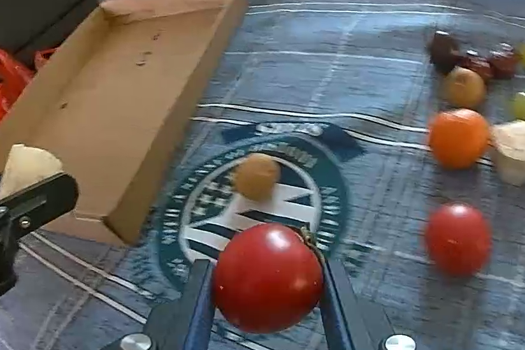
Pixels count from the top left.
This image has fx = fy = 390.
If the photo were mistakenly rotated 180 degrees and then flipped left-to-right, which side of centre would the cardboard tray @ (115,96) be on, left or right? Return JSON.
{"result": "left"}
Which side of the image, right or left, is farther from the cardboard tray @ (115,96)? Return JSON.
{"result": "right"}
